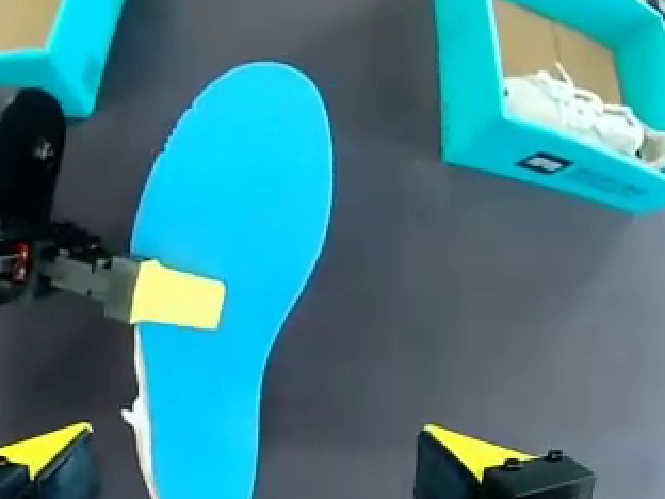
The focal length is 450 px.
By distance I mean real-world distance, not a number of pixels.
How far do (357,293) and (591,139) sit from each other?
0.344 m

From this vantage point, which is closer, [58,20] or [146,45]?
[58,20]

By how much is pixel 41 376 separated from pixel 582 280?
68.3cm

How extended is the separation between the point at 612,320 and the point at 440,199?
0.329m

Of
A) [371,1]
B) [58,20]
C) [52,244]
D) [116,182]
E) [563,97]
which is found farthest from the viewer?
[371,1]

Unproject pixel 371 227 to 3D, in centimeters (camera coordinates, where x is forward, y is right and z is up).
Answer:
(49.2, 4.4, 2.5)

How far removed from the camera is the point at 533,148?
440 mm

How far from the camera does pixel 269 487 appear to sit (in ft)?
1.425

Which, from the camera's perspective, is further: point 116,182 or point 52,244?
point 116,182

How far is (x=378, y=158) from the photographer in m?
0.503

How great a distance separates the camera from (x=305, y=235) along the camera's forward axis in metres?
0.209

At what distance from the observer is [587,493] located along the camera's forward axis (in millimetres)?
68

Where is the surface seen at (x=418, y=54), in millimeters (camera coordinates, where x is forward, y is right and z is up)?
(534, 118, 249)

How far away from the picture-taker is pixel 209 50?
18.74 inches

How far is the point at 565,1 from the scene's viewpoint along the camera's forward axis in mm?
544

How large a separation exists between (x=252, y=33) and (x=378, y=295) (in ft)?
1.114

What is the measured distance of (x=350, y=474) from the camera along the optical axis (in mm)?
455

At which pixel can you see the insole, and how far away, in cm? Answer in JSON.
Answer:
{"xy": [229, 269], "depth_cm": 20.1}
